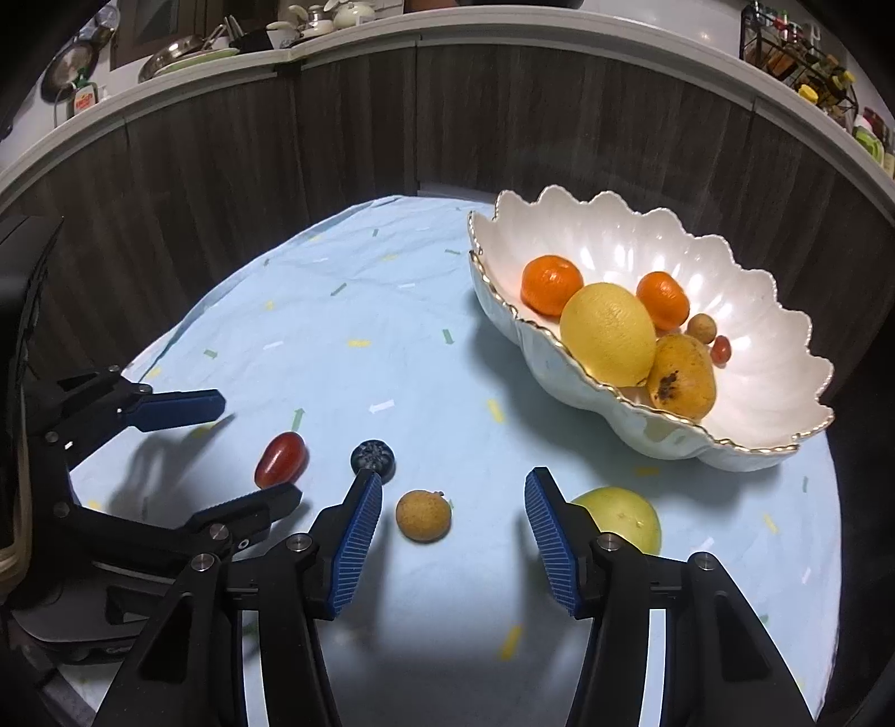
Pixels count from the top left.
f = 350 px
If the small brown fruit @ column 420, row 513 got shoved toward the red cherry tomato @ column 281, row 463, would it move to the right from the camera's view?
no
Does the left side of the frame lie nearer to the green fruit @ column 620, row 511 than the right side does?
no
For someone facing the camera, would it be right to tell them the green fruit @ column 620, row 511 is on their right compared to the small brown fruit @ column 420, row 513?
no
